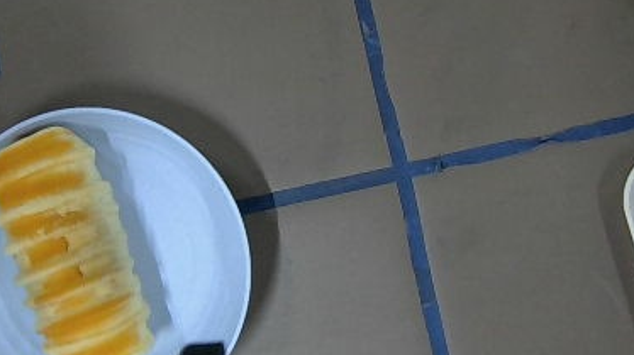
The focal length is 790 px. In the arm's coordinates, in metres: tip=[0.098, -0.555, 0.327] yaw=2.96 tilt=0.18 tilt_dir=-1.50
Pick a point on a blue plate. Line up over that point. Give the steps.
Blue plate: at (198, 242)
Spot straight below the gripper: (450, 195)
Gap right in the image ≈ -0.161 m
Gap up in the image ≈ -0.027 m
Image right, in the arm's axes = (cos(yaw), sin(yaw)) = (cos(2.96), sin(2.96)) = (-0.984, 0.181)
Image up, in the arm's axes = (-sin(yaw), cos(yaw)) = (-0.181, -0.984)
Move = gap right × image right + gap up × image up = -0.161 × (-0.984, 0.181) + (-0.027) × (-0.181, -0.984) = (0.163, -0.003) m
Goal = tip + move = (0.098, -0.555) + (0.163, -0.003) = (0.261, -0.558) m
Distance to move = √(0.163² + (-0.003)²) = 0.163 m
Lined up already (within 0.02 m)? 0.163 ≥ 0.02, so no
